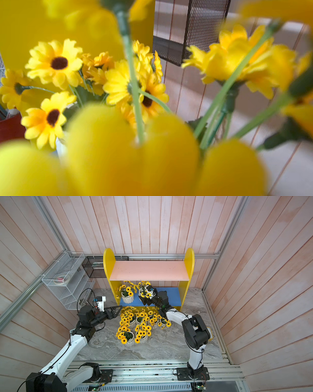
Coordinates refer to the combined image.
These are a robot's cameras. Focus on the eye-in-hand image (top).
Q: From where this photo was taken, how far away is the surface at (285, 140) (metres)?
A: Depth: 0.073 m.
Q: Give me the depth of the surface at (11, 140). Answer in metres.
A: The surface at (11, 140) sits about 0.364 m away.
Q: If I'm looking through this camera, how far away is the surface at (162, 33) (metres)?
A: I'd say 0.527 m.
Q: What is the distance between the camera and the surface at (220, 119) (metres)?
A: Around 0.089 m.
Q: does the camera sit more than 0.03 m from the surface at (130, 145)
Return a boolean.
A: true
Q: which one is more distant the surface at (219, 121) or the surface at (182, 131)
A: The surface at (219, 121) is further.
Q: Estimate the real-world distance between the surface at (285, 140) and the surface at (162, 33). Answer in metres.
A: I get 0.497 m.
